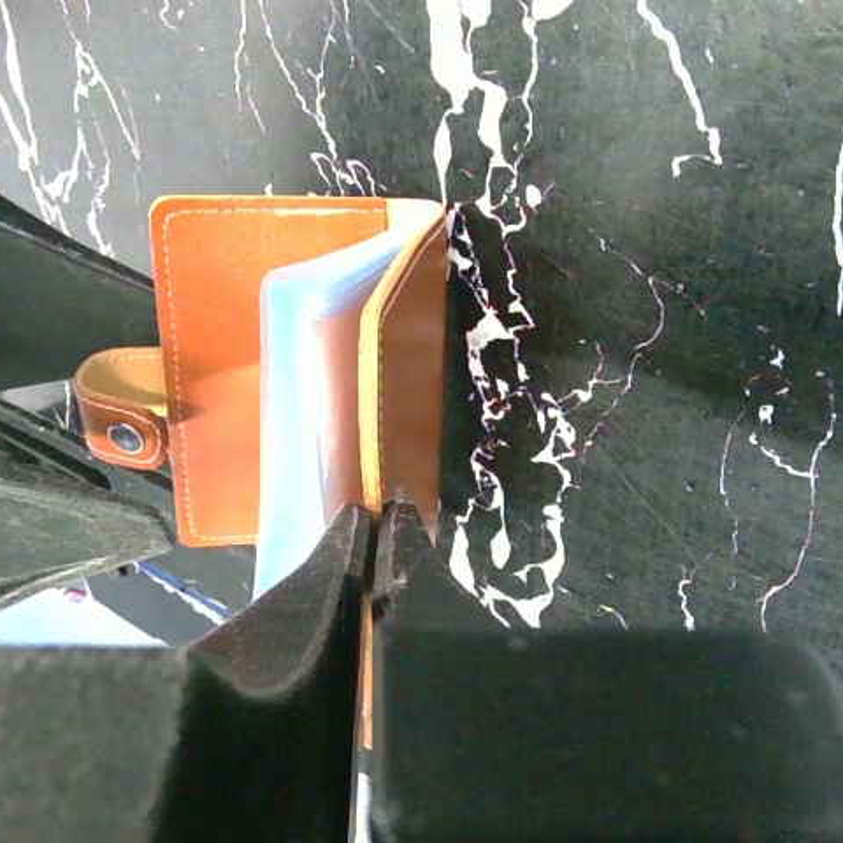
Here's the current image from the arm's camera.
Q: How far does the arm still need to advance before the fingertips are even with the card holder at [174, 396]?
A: 0.054 m
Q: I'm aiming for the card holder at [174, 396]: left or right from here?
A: left
